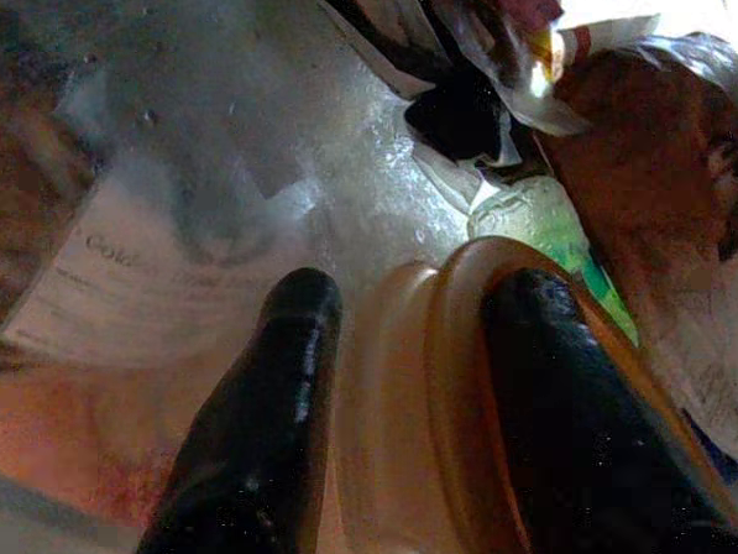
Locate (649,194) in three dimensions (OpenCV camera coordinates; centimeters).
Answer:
(12.3, -3.6, 21.7)

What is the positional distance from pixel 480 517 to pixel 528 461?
0.57 inches

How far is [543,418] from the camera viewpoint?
0.065 metres

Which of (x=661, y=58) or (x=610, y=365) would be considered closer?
(x=610, y=365)

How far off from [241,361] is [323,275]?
3.5 cm

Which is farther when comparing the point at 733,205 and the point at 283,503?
the point at 733,205

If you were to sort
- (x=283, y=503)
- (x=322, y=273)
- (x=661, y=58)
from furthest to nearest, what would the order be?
(x=661, y=58) → (x=322, y=273) → (x=283, y=503)

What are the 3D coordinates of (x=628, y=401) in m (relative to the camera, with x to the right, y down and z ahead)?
(0.032, 0.016, 0.062)

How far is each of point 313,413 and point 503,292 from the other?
45 mm

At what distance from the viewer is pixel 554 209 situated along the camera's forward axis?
0.777 feet

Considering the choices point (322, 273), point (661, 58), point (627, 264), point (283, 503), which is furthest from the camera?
point (627, 264)

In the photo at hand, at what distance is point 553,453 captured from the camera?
2.43 inches

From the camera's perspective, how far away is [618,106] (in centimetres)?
20.8

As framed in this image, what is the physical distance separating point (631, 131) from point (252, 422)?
0.688 feet

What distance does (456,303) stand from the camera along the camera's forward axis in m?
0.092

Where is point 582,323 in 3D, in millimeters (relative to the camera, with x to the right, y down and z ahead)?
(35, 8, 82)

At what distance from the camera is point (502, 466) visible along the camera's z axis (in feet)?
0.254

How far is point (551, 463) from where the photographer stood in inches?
2.43

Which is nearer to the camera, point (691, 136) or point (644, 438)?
point (644, 438)

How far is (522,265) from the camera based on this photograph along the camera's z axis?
111 millimetres

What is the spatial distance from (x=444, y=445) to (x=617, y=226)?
0.634 feet

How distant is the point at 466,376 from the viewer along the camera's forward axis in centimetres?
8.4

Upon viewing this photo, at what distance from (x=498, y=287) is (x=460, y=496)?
0.132 feet
